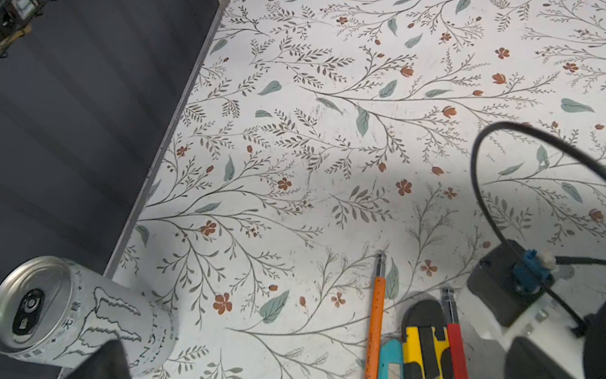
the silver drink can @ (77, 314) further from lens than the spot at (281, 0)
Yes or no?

no

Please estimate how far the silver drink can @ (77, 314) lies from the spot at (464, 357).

approximately 28.2 cm

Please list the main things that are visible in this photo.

Drink can, colourful-handled tools, black cable, floral surface, dark panel

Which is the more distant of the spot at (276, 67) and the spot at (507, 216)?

the spot at (276, 67)

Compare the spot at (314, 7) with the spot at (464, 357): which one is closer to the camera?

the spot at (464, 357)

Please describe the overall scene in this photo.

The photo shows a pale surface covered in a floral pattern of branches, leaves and small reddish-brown flowers, with a dark grey panel on the left. A drink can lies at the lower left, and several slender tools with colourful handles are at the bottom. On the right there is a dark device with a black cable and a blue part.

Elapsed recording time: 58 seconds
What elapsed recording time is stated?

The stated elapsed recording time is 58 seconds.

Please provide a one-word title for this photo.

Workspace

